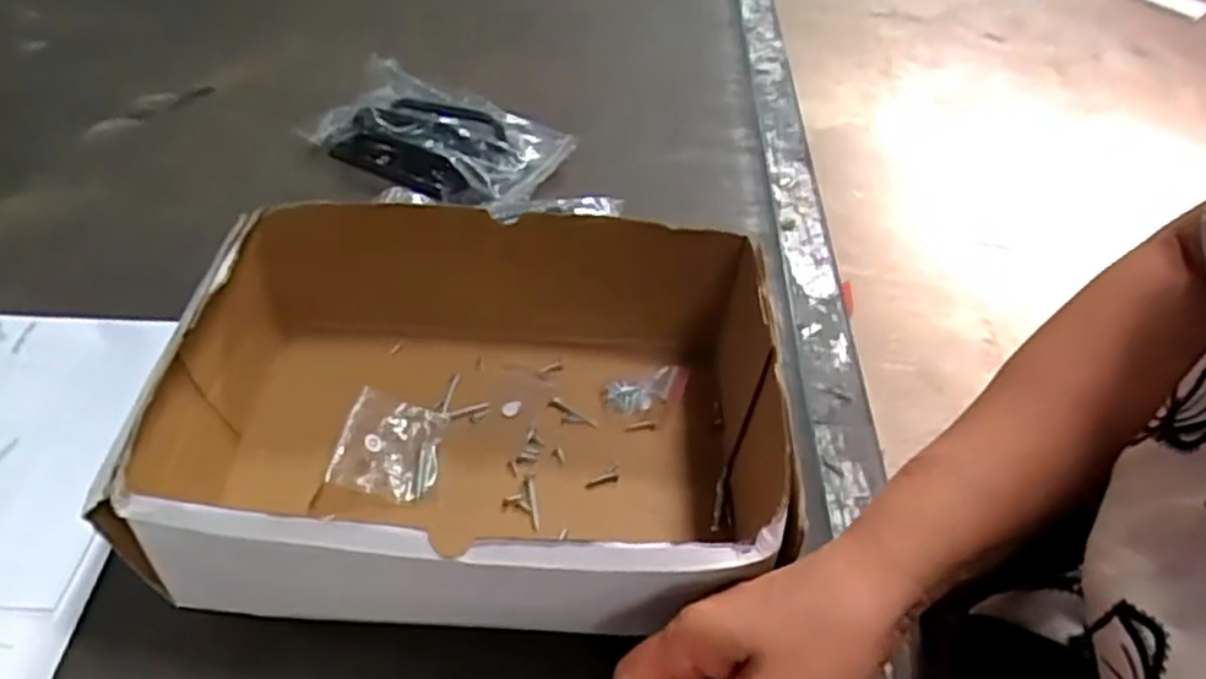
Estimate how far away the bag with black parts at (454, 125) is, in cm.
66.2
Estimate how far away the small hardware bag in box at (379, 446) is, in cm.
45.8
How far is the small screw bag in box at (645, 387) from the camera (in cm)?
50.4
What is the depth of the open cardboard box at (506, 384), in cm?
43.2
